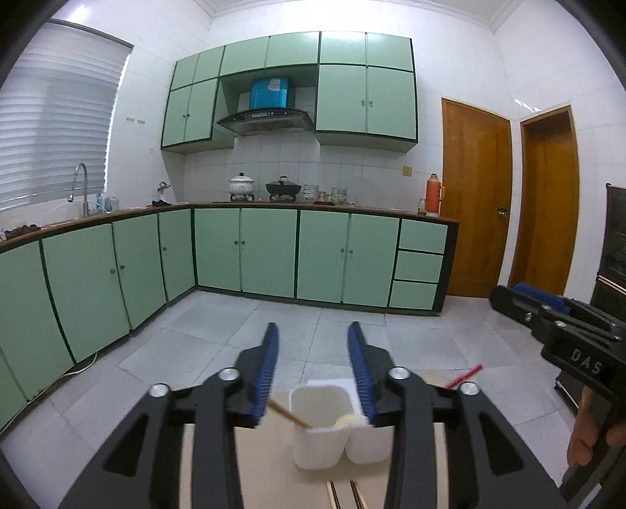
### How far off is the green cabinets near (270, 251) from whoever took this picture in meters? Number only.
1.80

### How far off is the wooden chopstick near (288, 413) from whoever took this picture in meters? Number only.
0.17

### How far off is the point at (165, 105) from whoever took this picture in meters? Number only.
1.65

### How far off is the point at (394, 351) from whoever took this picture in meters? Number only.
1.33

